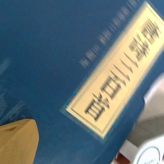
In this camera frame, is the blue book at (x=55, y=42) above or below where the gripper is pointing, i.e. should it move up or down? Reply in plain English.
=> In the picture, up.
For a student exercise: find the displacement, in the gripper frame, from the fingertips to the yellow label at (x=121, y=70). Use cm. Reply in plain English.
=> The yellow label at (x=121, y=70) is 1.2 cm right, 1.4 cm up and 3.4 cm forward.
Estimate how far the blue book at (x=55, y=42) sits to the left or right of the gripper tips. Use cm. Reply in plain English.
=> Best guess: 2.5 cm left.
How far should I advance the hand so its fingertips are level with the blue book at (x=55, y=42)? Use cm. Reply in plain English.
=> Something like 2.4 cm.
